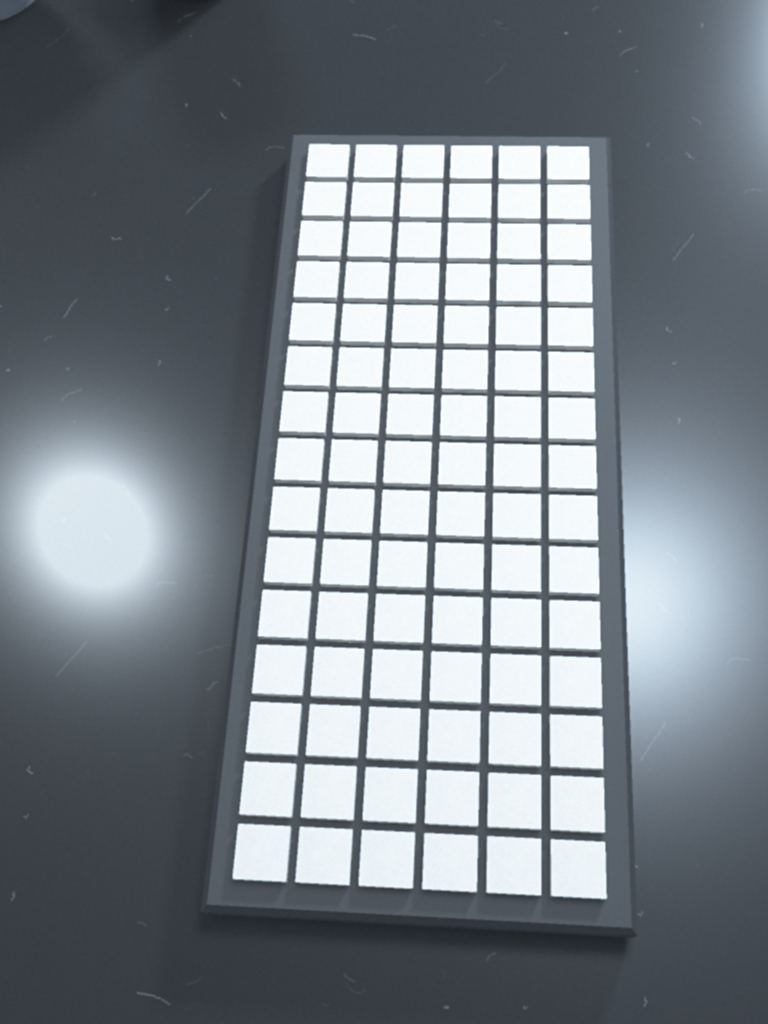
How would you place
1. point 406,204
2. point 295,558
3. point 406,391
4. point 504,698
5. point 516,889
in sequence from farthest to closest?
point 406,204 > point 406,391 > point 295,558 > point 504,698 > point 516,889

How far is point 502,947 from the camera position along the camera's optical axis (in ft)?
1.114

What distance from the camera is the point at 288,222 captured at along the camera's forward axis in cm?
43.7

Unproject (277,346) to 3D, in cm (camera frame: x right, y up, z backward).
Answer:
(-4.0, 6.1, -41.4)

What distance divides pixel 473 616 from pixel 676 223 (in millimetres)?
190

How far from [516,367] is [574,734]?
0.133 m

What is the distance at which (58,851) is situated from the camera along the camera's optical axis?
1.173 ft

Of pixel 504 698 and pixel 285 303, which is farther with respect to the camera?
pixel 285 303

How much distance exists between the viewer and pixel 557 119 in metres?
0.469

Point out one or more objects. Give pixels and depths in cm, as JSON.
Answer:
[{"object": "keyboard", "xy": [434, 551], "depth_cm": 37.8}]

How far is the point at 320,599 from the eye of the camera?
370 mm

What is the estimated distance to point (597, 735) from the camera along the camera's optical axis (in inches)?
13.67

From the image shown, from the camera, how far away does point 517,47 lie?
0.487 m

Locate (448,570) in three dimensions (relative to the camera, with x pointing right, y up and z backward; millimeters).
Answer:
(21, -19, -372)

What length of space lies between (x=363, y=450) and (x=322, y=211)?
4.18 inches

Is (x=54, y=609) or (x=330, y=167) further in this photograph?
(x=330, y=167)

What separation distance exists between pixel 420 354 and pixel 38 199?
7.22 inches

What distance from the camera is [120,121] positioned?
48.1cm
